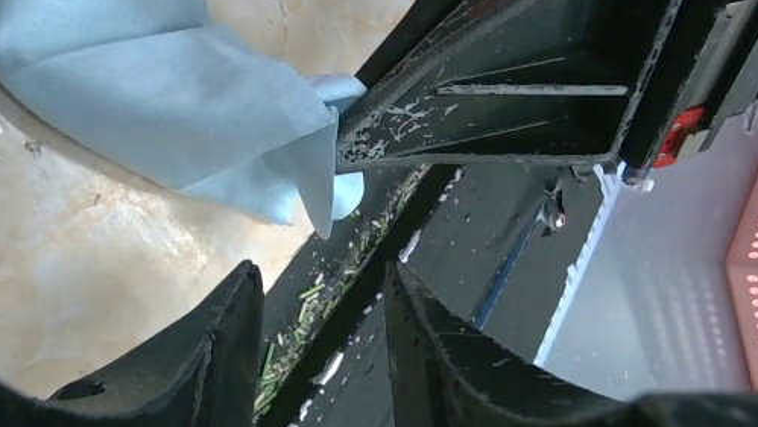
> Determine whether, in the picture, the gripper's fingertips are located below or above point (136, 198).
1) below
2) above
1
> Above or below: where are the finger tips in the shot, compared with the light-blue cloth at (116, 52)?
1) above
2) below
2
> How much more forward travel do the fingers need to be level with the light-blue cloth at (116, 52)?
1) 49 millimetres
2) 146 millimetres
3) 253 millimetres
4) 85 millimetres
1
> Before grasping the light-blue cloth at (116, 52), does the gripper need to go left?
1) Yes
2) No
1
